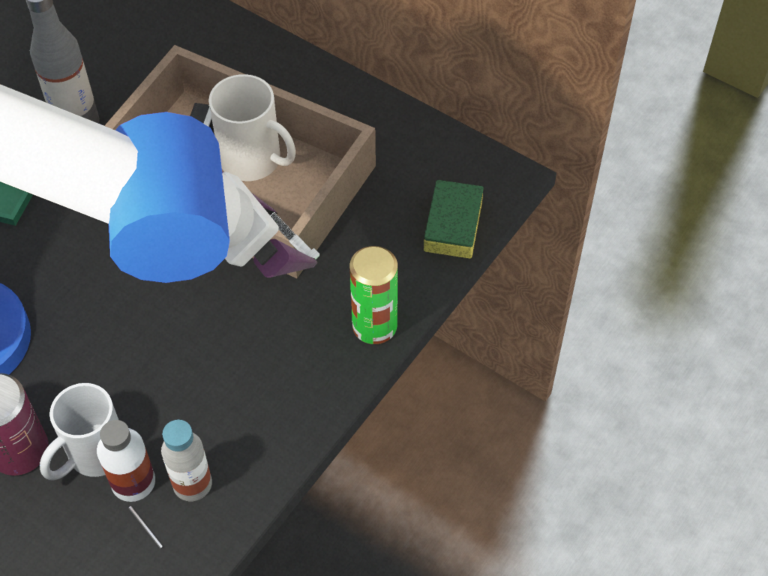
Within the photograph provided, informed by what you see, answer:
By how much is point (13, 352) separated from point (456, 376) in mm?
1060

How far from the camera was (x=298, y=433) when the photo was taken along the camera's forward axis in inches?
57.56

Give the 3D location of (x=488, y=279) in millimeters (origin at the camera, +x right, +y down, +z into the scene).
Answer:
(176, -14, 2168)

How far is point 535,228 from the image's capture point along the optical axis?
1.98m

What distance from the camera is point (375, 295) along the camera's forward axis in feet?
4.70

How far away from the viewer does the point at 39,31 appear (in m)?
1.56

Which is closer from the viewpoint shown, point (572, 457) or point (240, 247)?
point (240, 247)

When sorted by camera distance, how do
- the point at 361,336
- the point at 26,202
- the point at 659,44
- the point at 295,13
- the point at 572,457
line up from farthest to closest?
the point at 659,44 → the point at 572,457 → the point at 295,13 → the point at 26,202 → the point at 361,336

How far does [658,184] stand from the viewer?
2627 mm

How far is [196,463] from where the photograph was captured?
1.35 meters

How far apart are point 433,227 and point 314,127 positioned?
0.21 m

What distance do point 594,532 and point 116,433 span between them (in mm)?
1119

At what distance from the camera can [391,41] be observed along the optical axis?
73.26 inches

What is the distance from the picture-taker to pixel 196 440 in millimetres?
1347

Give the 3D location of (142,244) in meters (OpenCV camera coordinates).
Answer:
(-0.218, -0.039, 1.161)

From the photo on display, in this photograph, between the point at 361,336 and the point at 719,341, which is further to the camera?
the point at 719,341

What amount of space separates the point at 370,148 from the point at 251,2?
1.642 feet
